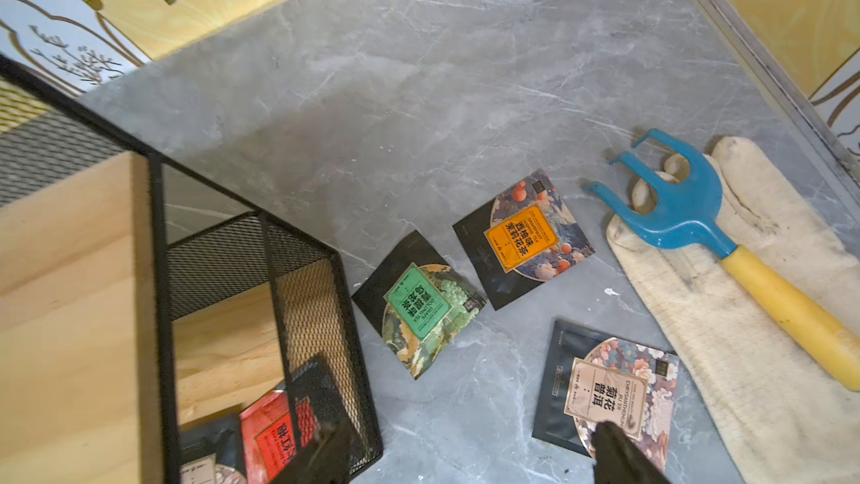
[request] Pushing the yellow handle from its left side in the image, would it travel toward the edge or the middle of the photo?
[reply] The edge
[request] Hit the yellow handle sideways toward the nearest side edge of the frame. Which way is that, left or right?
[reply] Right
